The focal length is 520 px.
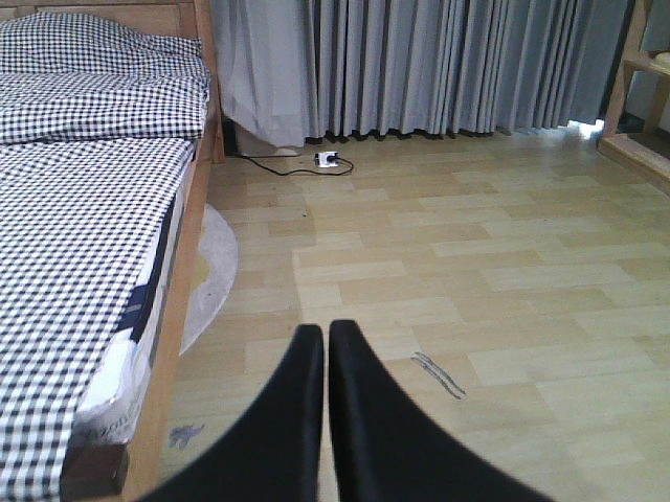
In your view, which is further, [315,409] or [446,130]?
[446,130]

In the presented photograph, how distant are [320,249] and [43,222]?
3.256 feet

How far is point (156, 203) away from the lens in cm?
109.8

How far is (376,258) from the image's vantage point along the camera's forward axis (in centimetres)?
179.9

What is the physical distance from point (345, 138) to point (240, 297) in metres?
1.48

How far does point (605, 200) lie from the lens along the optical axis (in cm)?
220.5

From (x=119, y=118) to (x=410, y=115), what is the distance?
169.6 cm

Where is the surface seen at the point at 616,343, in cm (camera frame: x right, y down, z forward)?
(79.4, 31.1, 142.6)

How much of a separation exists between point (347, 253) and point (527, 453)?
0.89 m

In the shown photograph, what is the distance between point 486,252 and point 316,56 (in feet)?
4.25

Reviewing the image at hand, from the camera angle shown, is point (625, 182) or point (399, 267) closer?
point (399, 267)

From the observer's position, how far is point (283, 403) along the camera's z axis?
0.295ft

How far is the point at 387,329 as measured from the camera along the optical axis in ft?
4.80

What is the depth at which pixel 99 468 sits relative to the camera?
70.4cm

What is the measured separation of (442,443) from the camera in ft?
0.26

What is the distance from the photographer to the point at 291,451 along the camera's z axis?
76 millimetres

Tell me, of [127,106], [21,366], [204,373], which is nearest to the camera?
[21,366]

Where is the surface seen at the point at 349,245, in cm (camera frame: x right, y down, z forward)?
(9.2, 5.8, 188.1)

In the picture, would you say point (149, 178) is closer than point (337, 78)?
Yes

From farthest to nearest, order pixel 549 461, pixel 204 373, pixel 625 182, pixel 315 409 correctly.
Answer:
pixel 625 182, pixel 204 373, pixel 549 461, pixel 315 409

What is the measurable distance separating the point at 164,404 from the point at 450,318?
843 mm

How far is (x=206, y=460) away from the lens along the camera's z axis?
0.243ft

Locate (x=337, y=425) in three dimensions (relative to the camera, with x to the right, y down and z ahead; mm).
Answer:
(3, 37, 98)
